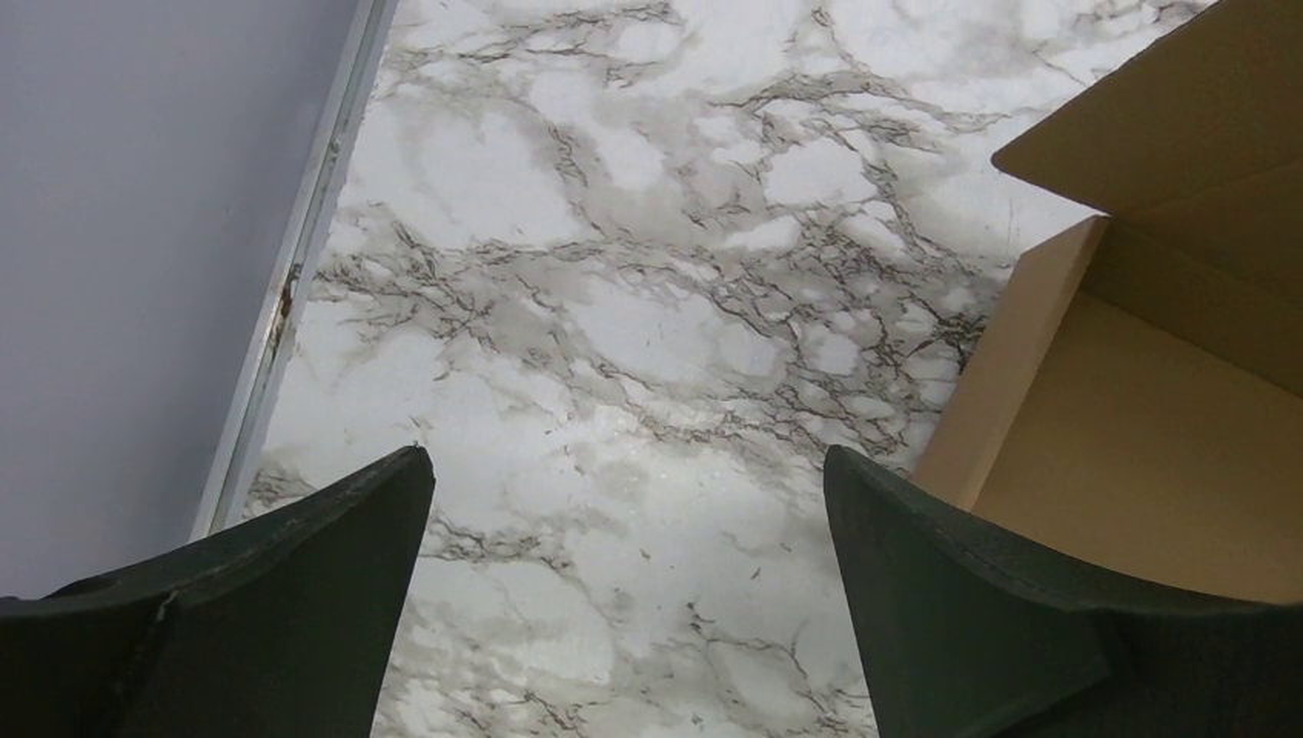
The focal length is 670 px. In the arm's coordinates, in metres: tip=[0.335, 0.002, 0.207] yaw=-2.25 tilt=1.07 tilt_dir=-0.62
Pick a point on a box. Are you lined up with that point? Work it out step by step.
Box: at (1114, 445)
Going straight down, the gripper lands at: (676, 489)
Offset right in the picture ≈ 0.210 m
Offset up in the picture ≈ 0.020 m
Picture right, in the arm's axes = (cos(yaw), sin(yaw)) = (cos(-2.25), sin(-2.25)) = (-0.628, -0.778)
Picture up, in the arm's axes = (-sin(yaw), cos(yaw)) = (0.778, -0.628)
Move = offset right × picture right + offset up × picture up = 0.210 × (-0.628, -0.778) + 0.020 × (0.778, -0.628) = (-0.116, -0.176) m
New position = tip + move = (0.335, 0.002) + (-0.116, -0.176) = (0.219, -0.174) m
Length of the move = √((-0.116)² + (-0.176)²) = 0.211 m
Lined up (within 0.02 m)? 0.211 ≥ 0.02, so no
